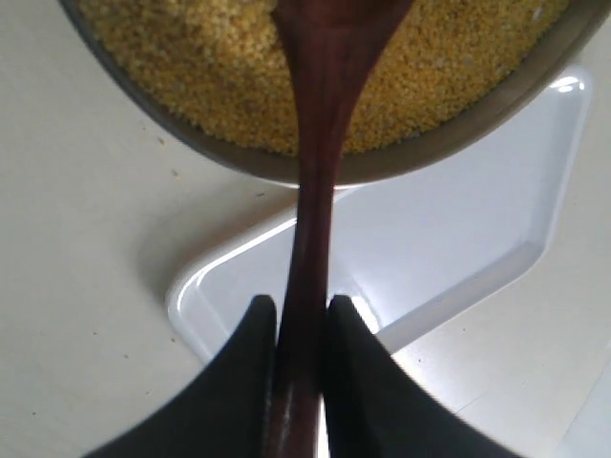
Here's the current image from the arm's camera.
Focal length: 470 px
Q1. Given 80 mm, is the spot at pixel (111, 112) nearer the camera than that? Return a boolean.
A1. False

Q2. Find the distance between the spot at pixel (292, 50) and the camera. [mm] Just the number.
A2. 106

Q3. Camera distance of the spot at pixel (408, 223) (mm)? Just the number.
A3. 283

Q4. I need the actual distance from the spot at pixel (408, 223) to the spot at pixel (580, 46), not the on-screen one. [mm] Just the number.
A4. 159

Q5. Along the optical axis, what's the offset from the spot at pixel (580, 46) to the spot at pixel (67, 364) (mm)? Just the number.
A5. 90

